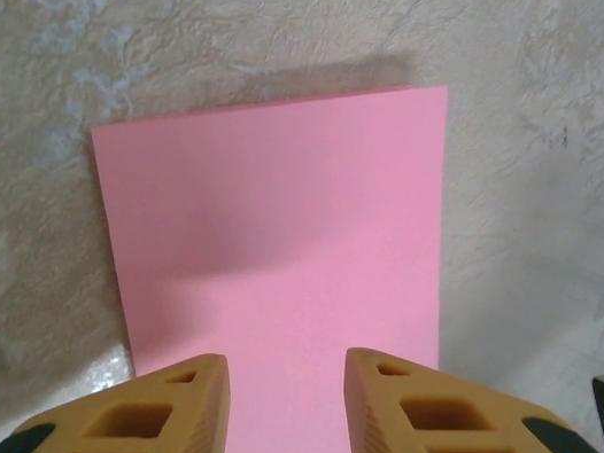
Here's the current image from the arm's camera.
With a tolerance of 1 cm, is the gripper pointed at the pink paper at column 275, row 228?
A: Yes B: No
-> B
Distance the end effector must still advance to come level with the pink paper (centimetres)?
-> 1.6 cm
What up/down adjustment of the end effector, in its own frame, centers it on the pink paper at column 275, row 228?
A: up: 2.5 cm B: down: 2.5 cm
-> A
